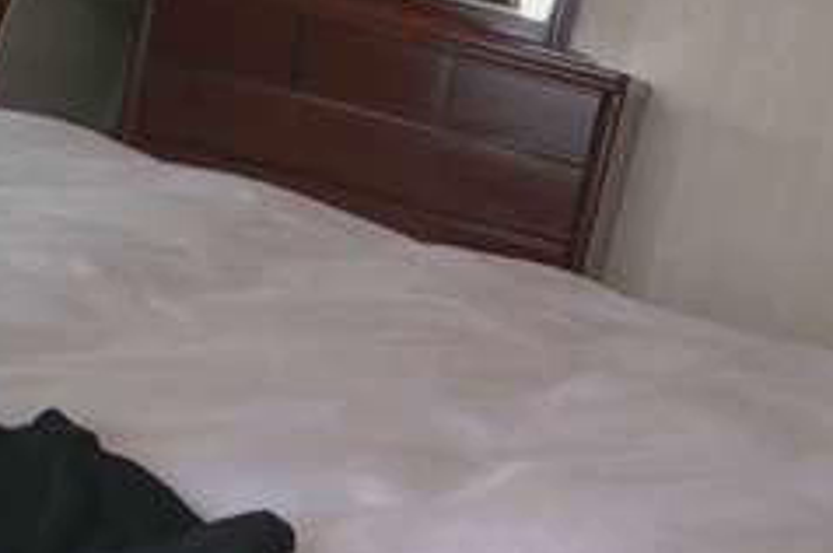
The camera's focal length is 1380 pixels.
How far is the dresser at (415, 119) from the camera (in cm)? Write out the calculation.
Actual size ~ 117.1 cm
Opposite edges: (136, 45), (620, 174)
Apparent size = sqrt((620 - 136)**2 + (174 - 45)**2) = 501 px
Depth = focal length * actual size / apparent size = 1380 * 117.1 / 501 = 322.6 cm
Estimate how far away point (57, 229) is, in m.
1.094
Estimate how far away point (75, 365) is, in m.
0.789
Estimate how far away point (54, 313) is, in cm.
88.4
